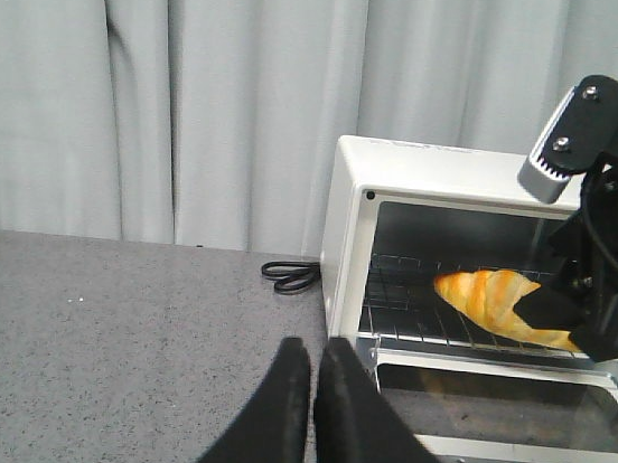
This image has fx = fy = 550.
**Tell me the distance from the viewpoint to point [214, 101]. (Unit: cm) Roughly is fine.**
72 centimeters.

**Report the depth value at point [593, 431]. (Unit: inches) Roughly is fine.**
20 inches.

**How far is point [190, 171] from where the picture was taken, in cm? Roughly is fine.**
76 centimeters.

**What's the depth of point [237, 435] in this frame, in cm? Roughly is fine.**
8 centimeters.

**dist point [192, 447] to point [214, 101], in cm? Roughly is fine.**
44 centimeters.

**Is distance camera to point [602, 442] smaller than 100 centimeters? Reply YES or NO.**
YES.

